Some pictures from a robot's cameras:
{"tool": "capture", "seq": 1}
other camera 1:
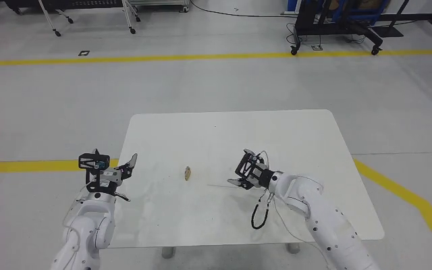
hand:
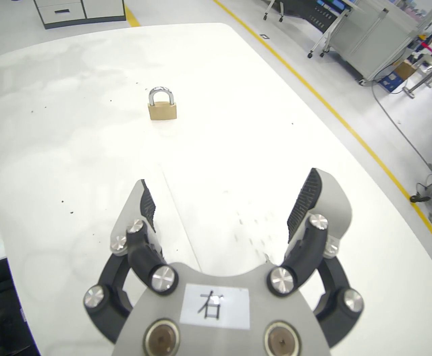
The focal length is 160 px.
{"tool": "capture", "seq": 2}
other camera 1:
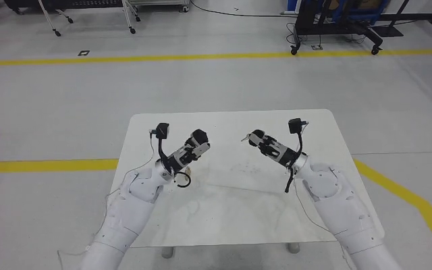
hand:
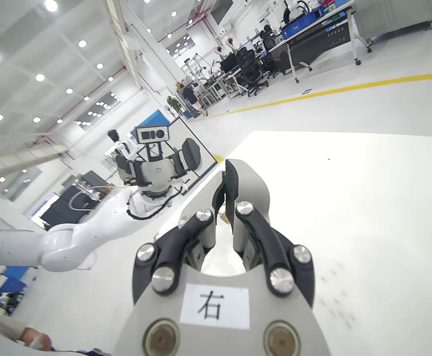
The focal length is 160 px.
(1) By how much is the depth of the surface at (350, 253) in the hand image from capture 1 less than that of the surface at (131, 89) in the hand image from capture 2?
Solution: 552.4 cm.
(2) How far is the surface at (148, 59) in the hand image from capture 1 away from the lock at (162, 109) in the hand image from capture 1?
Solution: 17.8 cm.
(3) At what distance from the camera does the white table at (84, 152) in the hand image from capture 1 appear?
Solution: 23.3 cm.
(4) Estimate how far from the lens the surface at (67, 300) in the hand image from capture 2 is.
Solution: 221.0 cm.
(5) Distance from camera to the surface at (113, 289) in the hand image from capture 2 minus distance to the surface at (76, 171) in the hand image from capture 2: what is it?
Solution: -348.4 cm.
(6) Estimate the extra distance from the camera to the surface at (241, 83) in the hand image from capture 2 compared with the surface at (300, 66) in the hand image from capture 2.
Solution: 112.0 cm.
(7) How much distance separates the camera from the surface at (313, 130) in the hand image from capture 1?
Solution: 36.8 cm.
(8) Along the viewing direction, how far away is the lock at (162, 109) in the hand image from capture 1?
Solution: 26.5 cm.
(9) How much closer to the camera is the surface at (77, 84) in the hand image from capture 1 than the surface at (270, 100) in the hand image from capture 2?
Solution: 290.4 cm.
